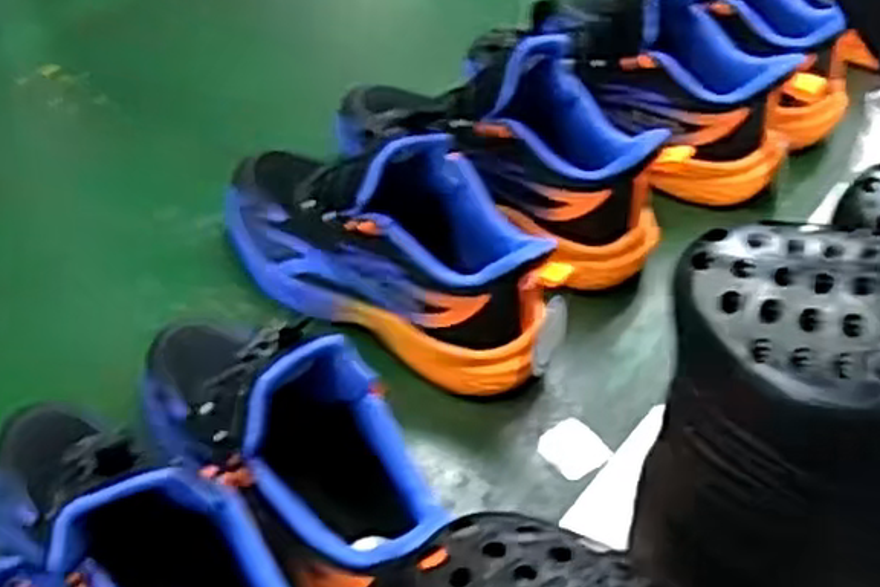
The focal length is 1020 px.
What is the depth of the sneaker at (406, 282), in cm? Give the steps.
Opposite edges: (240, 163), (546, 325)
Actual span parallel to the image plane: about 21.1 cm
Span in pixels = sqrt((546 - 240)^2 + (325 - 163)^2) = 346 px
Distance from the camera = focal length * actual span / span in pixels = 1020 * 21.1 / 346 = 62.2 cm
